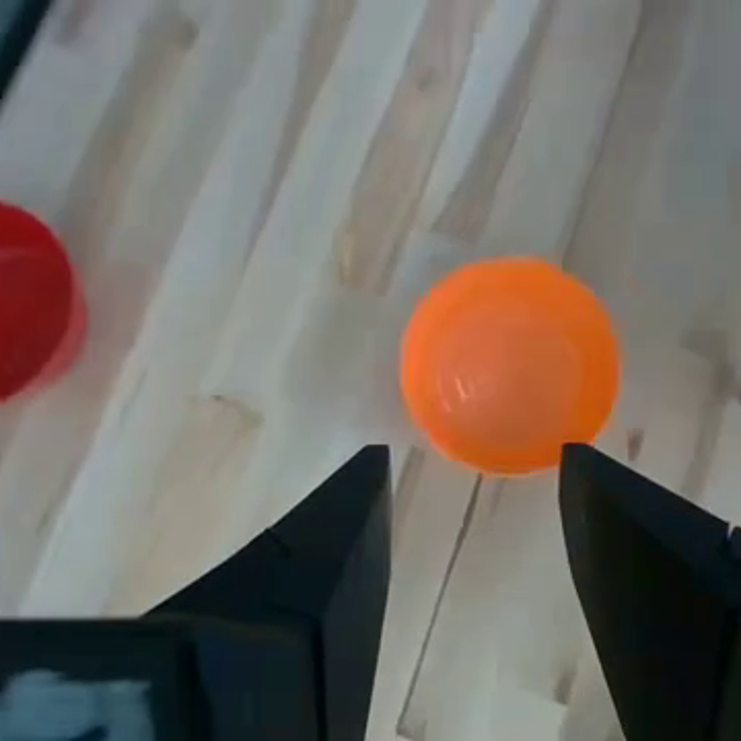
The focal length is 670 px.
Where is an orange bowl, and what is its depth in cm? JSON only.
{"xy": [507, 361], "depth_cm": 40.7}
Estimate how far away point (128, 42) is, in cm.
43.6
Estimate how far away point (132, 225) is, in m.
0.414
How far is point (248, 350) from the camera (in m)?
0.404
